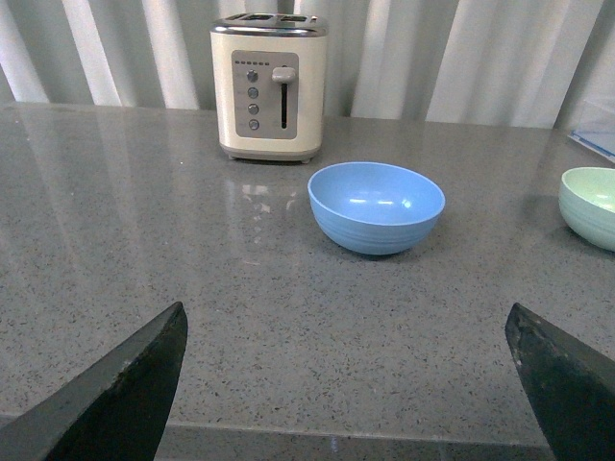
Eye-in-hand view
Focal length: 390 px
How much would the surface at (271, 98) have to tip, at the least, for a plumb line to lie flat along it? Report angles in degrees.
2
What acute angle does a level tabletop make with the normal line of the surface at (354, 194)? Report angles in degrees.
26
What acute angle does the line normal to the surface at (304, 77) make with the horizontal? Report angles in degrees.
1
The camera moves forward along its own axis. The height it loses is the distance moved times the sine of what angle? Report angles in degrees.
32
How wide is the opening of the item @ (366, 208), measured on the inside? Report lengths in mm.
133
